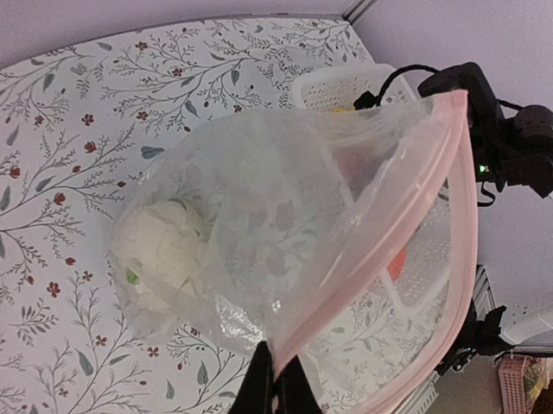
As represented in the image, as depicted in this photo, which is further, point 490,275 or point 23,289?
point 490,275

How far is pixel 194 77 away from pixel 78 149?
196mm

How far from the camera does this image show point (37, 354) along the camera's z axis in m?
0.228

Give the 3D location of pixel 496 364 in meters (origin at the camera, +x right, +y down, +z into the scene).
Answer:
(0.641, 0.464, 0.591)

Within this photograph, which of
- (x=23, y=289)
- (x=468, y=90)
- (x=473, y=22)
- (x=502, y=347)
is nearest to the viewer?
(x=468, y=90)

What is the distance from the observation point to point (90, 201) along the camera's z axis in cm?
30.0

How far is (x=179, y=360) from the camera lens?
0.301 metres

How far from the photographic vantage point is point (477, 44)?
0.443m

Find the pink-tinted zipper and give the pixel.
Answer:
(462, 224)

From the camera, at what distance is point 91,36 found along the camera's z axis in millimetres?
342

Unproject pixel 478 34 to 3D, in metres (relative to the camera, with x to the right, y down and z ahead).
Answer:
(0.417, -0.344, 0.432)

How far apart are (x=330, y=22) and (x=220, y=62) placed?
0.324 metres

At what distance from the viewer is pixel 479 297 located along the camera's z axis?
59.7 cm

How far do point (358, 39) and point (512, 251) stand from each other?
64.0 cm

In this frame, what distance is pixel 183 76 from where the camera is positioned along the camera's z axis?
0.389 m

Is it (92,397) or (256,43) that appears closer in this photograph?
(92,397)

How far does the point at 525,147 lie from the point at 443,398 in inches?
22.45

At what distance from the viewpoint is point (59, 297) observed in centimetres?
25.9
